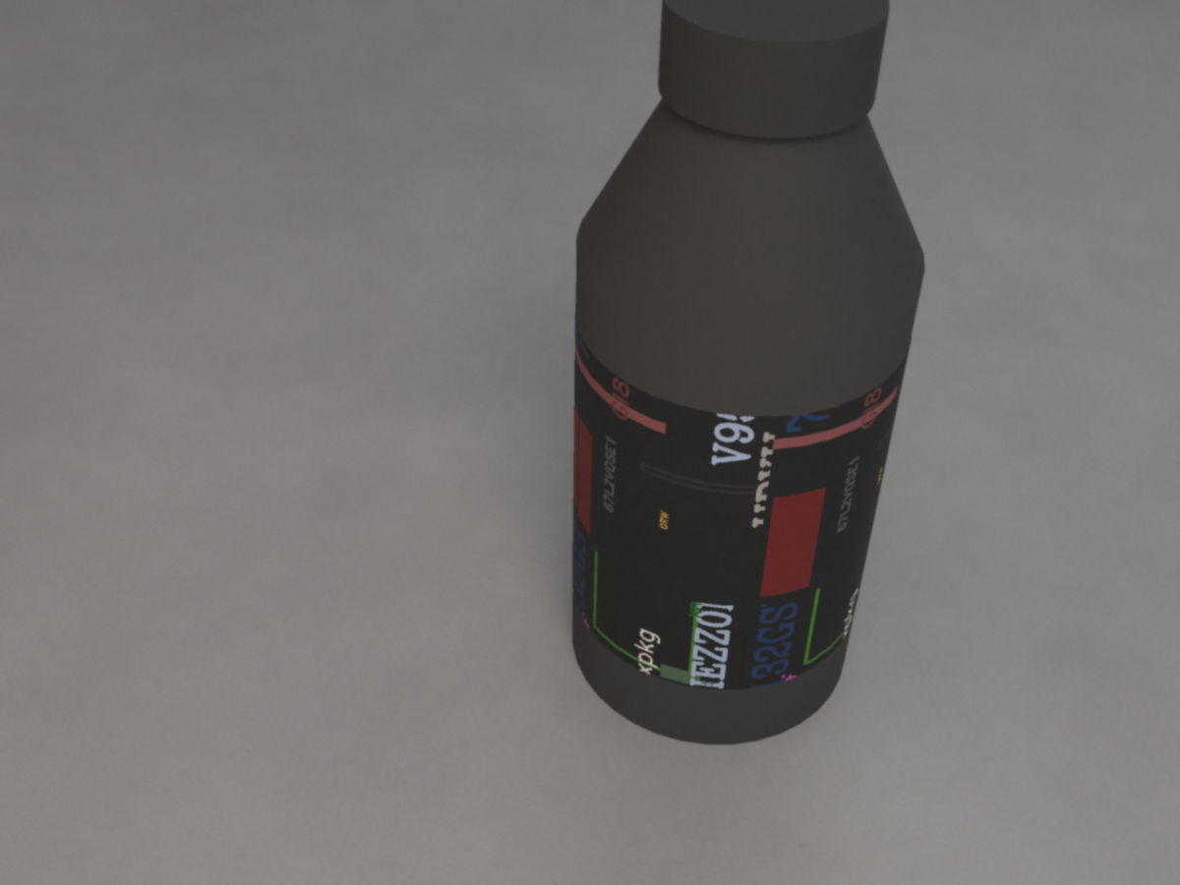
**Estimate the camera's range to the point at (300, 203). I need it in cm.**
38.2 cm

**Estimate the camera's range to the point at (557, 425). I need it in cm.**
30.5 cm

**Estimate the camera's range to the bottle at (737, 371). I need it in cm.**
18.4 cm

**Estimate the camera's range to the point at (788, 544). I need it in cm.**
20.6 cm

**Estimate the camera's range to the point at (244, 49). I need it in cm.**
46.3 cm

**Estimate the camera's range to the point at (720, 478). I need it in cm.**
19.7 cm

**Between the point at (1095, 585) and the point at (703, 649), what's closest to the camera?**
the point at (703, 649)

